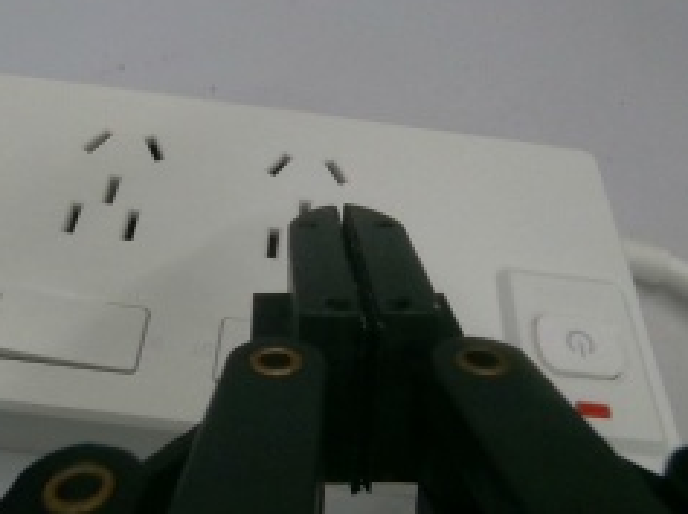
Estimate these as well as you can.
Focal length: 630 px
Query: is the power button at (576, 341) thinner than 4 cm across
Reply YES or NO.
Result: YES
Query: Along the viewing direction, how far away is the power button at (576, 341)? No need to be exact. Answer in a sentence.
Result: I'd say 13 cm.
